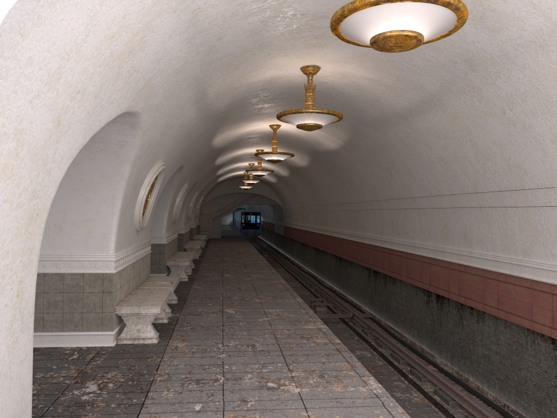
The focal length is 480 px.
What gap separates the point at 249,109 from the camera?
966 cm

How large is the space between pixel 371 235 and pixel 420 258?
127 inches

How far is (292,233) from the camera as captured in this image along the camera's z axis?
1122 inches

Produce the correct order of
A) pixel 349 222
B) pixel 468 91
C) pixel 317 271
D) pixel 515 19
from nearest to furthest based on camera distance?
pixel 515 19
pixel 468 91
pixel 349 222
pixel 317 271

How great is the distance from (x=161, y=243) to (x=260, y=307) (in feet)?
14.0

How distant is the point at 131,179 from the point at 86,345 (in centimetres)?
228

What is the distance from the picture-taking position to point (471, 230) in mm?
8006

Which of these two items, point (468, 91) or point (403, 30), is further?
point (468, 91)

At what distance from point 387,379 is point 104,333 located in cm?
503

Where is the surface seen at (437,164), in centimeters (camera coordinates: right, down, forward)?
(278, -78, 844)

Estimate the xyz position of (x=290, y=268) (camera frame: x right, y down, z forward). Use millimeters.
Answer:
(614, 2961, 24203)

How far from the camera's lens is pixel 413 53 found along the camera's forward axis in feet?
19.8

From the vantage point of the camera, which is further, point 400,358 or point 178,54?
point 400,358

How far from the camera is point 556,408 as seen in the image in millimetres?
6138

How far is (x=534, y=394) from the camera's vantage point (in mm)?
6553

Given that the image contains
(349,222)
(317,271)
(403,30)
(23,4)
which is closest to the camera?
(23,4)

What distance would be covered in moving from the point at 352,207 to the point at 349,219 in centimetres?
79

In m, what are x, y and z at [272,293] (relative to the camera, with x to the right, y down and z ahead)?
(-0.13, 1.90, 10.90)

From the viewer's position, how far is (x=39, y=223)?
12.0ft

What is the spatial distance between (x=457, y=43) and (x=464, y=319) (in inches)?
198

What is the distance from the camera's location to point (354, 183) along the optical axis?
13702 mm

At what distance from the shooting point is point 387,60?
6.51 m

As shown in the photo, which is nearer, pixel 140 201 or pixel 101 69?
pixel 101 69
